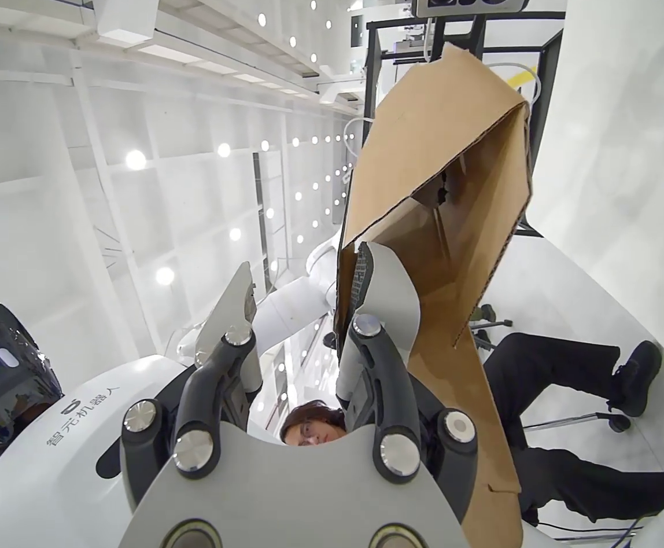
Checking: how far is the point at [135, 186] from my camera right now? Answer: 319.6 centimeters
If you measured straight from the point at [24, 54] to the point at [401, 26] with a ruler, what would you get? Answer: 359.3 centimeters
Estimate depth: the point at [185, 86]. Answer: 360.3 centimeters
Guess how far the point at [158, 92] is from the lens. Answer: 328.1 centimeters
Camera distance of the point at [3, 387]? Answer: 32.1 centimeters
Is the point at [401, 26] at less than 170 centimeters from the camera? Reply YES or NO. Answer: YES
